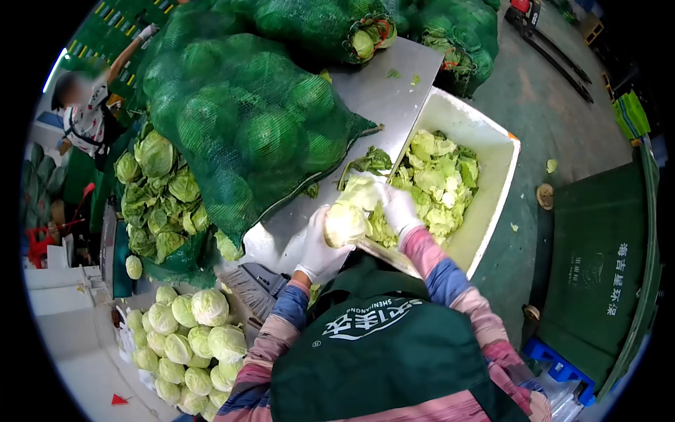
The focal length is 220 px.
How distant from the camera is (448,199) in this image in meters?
0.86

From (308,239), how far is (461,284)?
317mm

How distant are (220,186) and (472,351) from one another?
501 millimetres

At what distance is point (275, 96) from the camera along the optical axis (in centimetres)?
35.7

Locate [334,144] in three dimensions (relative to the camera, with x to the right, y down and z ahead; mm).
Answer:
(-28, -162, 480)

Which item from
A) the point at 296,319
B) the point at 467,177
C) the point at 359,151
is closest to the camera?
the point at 296,319

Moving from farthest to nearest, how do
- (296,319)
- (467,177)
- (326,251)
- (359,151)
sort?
(467,177), (359,151), (326,251), (296,319)

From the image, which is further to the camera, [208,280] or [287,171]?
[208,280]

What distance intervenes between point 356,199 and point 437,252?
9.98 inches

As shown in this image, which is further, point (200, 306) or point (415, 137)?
point (415, 137)

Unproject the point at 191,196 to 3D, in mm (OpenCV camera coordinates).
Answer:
(-501, -59, 564)

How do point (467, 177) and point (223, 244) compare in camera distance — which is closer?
point (223, 244)

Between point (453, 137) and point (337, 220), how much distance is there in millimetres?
766

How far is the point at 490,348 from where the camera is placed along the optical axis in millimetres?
197

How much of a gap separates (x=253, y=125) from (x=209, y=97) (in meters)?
0.11

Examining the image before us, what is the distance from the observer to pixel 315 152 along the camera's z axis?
18.24 inches

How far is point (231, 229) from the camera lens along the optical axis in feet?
1.47

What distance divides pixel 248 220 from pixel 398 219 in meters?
0.33

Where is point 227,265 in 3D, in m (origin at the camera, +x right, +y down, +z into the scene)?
(-0.384, 0.163, 0.610)

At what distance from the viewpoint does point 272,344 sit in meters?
0.32

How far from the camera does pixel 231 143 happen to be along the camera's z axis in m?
0.34

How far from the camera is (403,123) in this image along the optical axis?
57.5cm

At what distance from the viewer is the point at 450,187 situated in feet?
2.90
